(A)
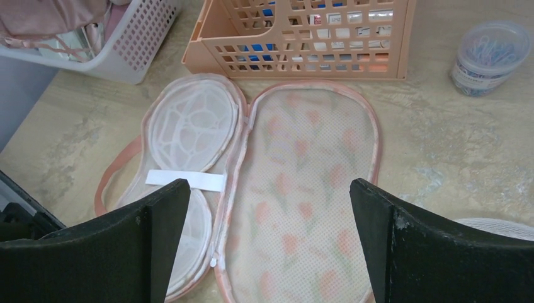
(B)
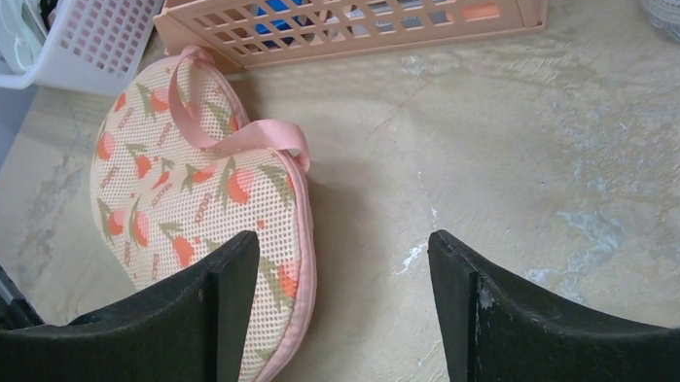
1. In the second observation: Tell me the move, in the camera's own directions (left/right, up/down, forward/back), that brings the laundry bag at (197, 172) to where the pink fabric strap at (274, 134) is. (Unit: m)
0.064 m to the right, 0.022 m up, 0.041 m back
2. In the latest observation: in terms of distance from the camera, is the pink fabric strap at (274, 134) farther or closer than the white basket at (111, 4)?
Closer
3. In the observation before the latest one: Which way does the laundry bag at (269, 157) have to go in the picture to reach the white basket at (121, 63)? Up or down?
Up
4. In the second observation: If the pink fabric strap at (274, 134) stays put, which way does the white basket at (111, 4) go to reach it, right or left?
Right
